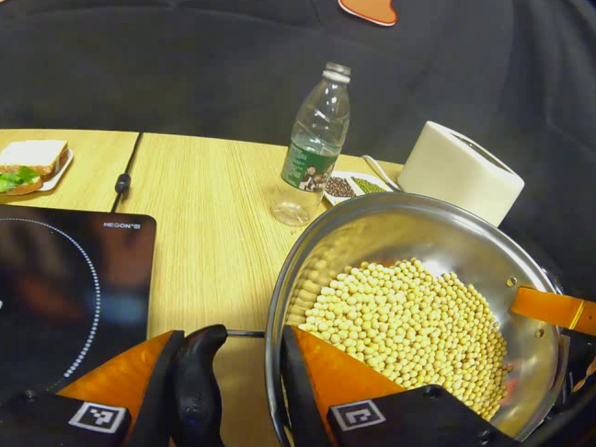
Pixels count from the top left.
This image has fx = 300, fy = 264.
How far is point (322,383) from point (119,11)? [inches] 25.5
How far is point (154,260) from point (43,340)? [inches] 5.9
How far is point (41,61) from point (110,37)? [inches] 6.5
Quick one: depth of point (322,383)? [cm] 9.1
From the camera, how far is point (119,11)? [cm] 33.0
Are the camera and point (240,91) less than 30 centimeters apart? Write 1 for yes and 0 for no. 0
